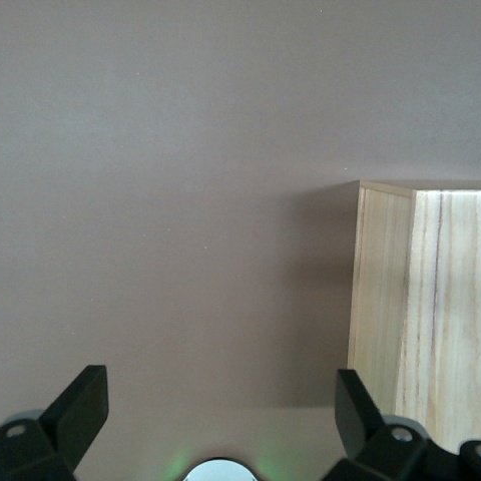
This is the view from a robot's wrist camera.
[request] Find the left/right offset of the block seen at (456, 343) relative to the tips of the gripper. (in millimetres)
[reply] Right 258mm
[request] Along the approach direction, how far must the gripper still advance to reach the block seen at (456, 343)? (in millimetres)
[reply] 287mm
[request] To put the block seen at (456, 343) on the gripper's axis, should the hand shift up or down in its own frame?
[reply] Down
